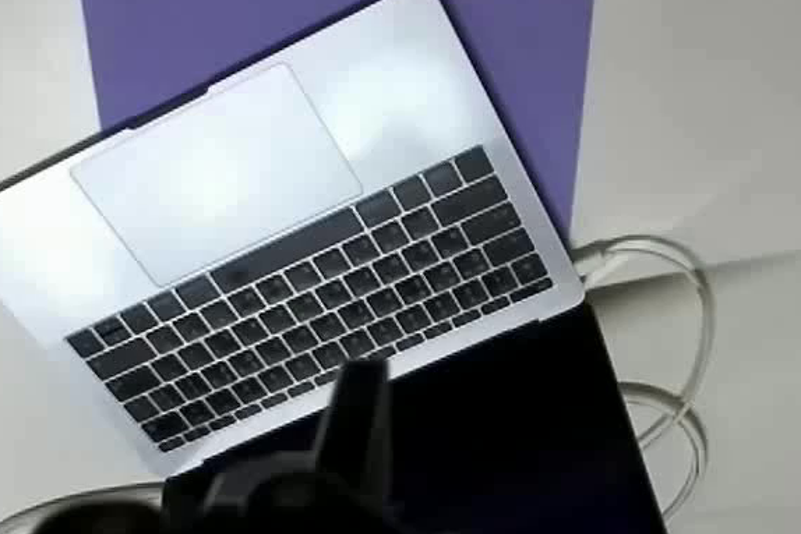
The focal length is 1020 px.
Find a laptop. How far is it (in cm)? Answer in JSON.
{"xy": [295, 229], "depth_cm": 57.9}
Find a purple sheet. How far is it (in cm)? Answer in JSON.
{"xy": [189, 16], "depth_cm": 51.9}
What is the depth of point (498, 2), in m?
0.526
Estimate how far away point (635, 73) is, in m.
0.551
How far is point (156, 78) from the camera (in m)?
0.536
